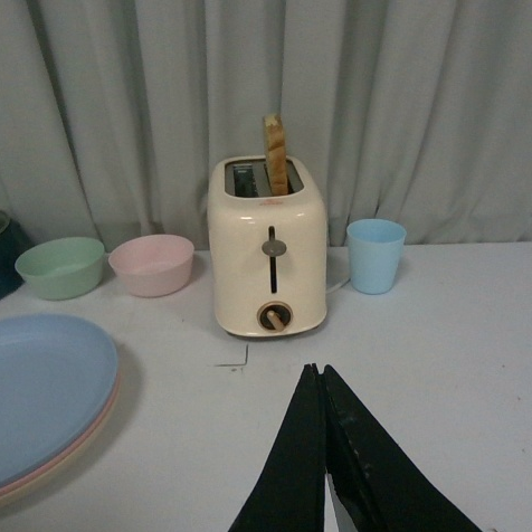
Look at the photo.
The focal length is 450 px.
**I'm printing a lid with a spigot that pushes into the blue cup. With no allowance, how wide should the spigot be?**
7.0 cm

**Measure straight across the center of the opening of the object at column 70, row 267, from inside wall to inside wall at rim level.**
10.5 cm

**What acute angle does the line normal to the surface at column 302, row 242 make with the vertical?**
82°

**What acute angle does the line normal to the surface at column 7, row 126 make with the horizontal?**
4°

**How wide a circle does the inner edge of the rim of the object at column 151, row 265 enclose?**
10.6 cm

